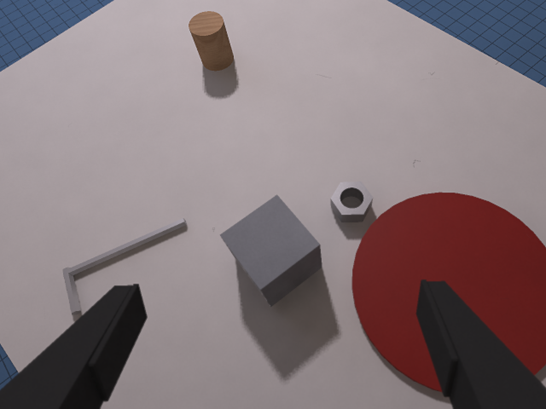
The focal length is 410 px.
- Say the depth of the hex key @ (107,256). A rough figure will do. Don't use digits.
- nine inches
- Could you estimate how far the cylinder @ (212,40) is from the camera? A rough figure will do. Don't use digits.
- ten inches
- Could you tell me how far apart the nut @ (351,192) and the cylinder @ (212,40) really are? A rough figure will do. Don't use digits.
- five inches
